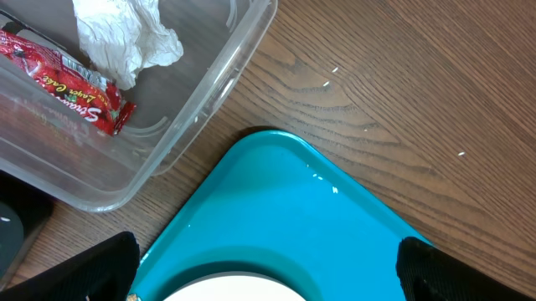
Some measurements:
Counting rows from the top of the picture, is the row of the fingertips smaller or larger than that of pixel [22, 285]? Smaller.
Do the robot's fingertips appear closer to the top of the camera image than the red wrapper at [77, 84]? No.
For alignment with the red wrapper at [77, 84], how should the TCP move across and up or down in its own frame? 13.5 centimetres left, 3.1 centimetres up.
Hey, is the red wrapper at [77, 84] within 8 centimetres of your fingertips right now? No.
